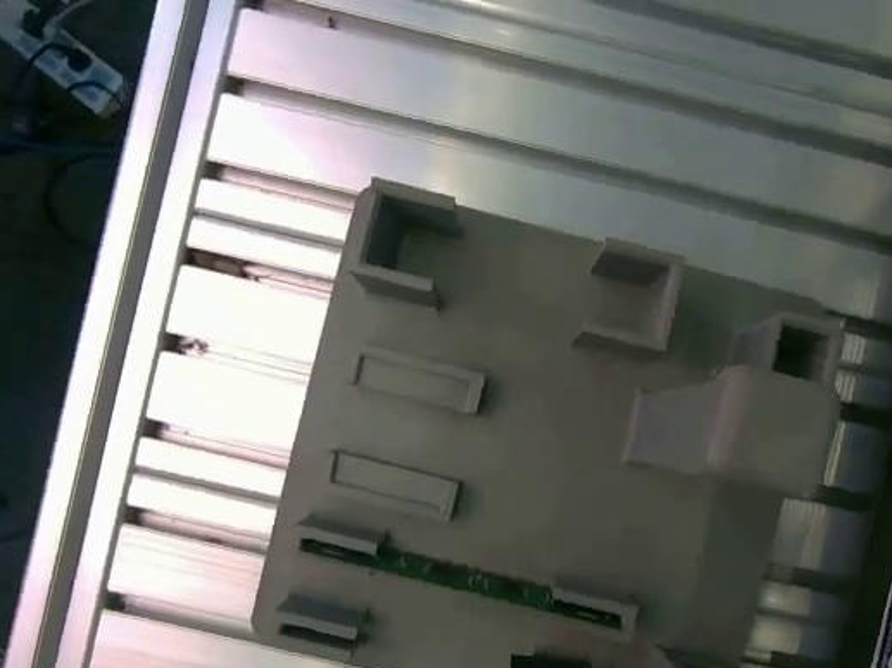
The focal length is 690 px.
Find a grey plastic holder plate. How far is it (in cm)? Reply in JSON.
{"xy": [480, 423], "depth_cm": 30.0}
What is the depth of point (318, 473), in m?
0.297
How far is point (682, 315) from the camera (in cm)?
30.2
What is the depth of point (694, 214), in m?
0.308
